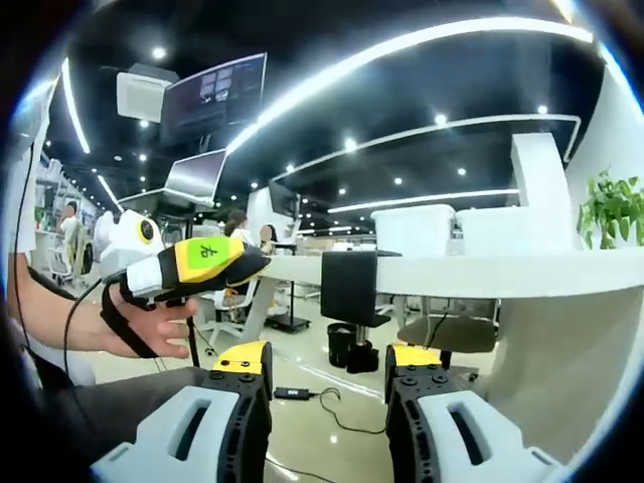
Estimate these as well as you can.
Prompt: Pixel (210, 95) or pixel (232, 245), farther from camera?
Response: pixel (210, 95)

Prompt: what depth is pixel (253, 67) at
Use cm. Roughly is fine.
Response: 61 cm

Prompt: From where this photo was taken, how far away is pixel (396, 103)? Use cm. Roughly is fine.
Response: 242 cm

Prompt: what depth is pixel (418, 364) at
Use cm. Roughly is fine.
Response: 8 cm

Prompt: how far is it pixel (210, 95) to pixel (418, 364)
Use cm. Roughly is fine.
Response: 105 cm

